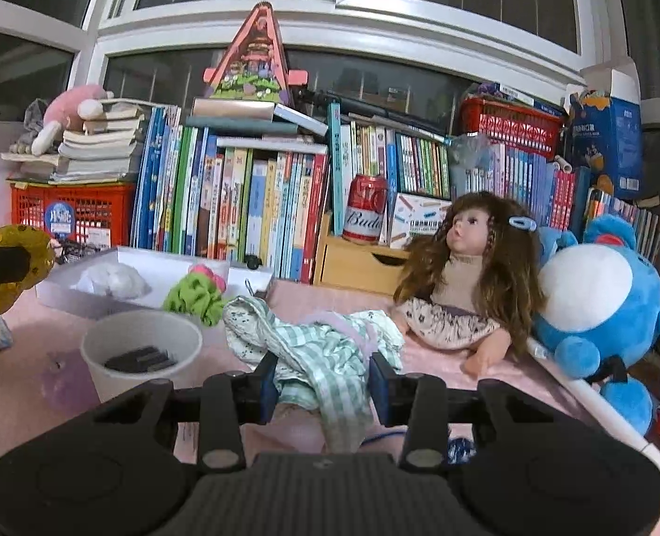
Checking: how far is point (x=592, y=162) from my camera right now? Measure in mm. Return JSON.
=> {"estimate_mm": 558}
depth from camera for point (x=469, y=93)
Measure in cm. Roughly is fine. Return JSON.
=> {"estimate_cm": 63}
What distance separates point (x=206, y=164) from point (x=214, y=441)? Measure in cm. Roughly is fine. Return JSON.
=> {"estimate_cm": 62}
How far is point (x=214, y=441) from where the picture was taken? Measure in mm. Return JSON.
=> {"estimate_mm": 61}
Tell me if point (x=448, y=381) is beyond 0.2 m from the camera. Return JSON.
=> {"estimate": true}
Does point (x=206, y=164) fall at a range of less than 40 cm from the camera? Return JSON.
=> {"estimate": false}
